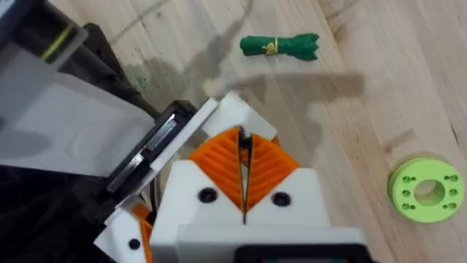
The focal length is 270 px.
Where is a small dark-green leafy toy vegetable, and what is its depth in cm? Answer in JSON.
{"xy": [281, 45], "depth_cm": 34.3}
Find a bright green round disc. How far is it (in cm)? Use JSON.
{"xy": [427, 189], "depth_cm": 36.8}
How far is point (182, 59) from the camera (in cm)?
38.3
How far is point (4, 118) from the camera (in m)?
0.127
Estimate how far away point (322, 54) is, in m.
0.358
